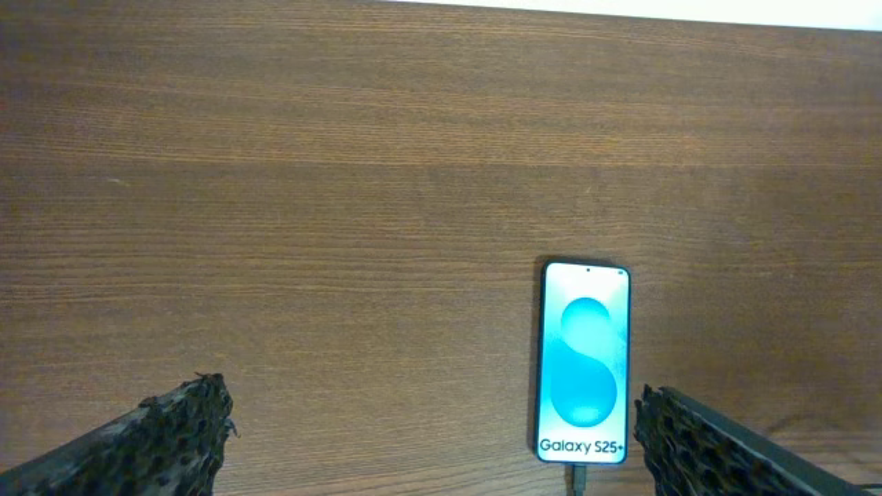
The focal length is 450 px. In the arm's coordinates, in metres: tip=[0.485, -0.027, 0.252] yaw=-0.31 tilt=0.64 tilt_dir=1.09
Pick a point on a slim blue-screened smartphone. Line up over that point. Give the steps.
Slim blue-screened smartphone: pixel (586, 288)
Going straight down, the gripper lands at: (396, 347)
Gap right in the picture: about 0.154 m
Gap up in the picture: about 0.049 m
Picture right, in the arm's axes = (cos(yaw), sin(yaw)) = (cos(-0.31), sin(-0.31)) = (0.952, -0.305)
Picture up, in the arm's axes = (-sin(yaw), cos(yaw)) = (0.305, 0.952)
Move = gap right * picture right + gap up * picture up = 0.154 * (0.952, -0.305) + 0.049 * (0.305, 0.952) = (0.162, 0.000) m
New position = tip + move = (0.485, -0.027) + (0.162, 0.000) = (0.647, -0.027) m
Length of the move = sqrt(0.162^2 + 0.000^2) = 0.162 m
Lined up before the move (within 0.02 m)? 0.162 >= 0.02, so no
